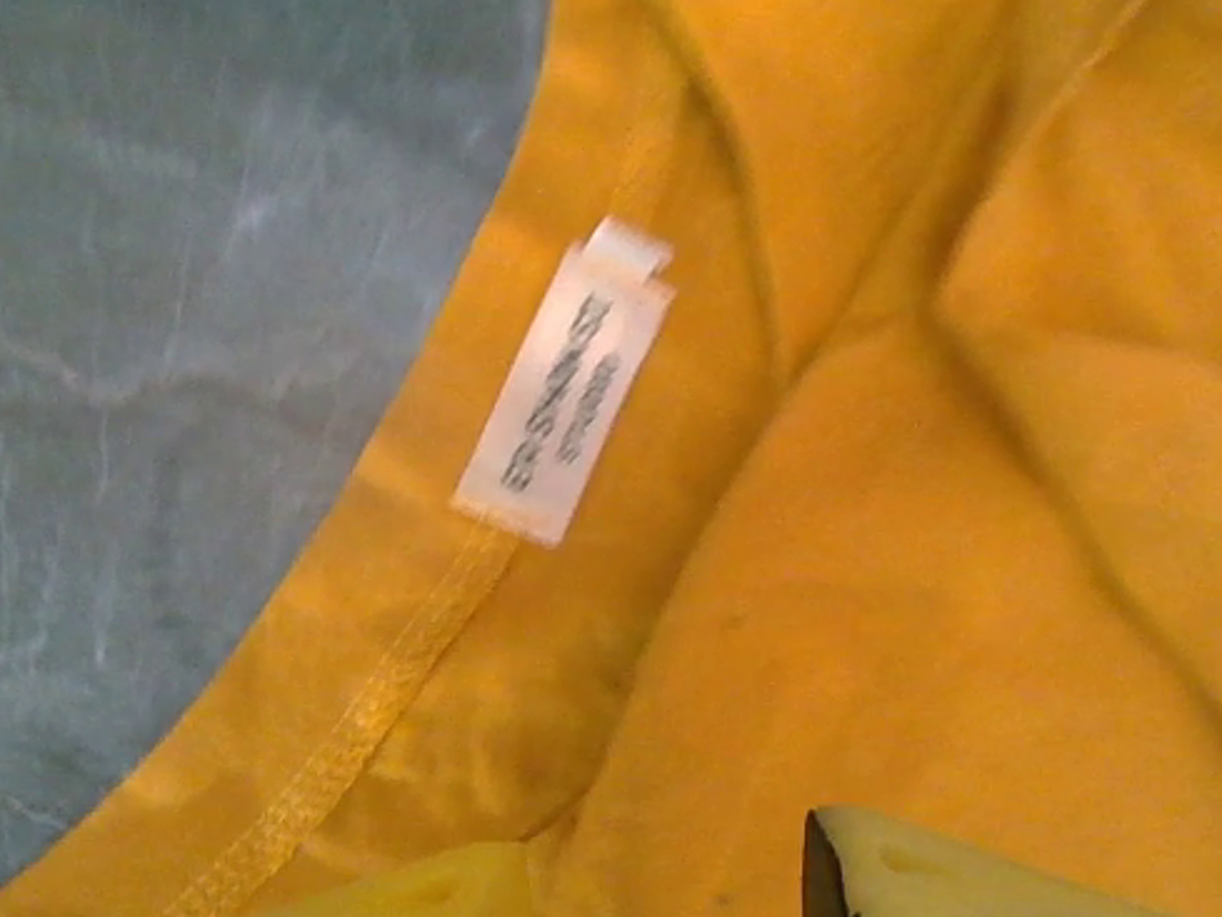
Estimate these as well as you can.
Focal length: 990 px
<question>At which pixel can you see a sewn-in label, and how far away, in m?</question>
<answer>x=568, y=386, 0.144 meters</answer>
